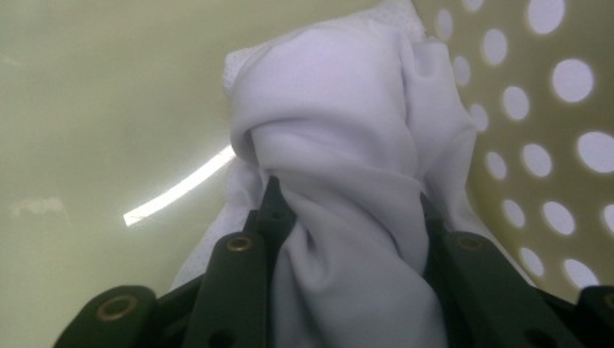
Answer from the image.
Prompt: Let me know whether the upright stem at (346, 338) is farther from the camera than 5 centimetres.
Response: upright stem not visible

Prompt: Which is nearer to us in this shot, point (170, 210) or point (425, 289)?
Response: point (425, 289)

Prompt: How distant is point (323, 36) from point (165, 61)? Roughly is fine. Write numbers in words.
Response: ten centimetres

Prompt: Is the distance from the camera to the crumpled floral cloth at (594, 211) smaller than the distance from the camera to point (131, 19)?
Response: no crumpled floral cloth visible

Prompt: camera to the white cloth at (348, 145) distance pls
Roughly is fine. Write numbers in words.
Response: eight centimetres

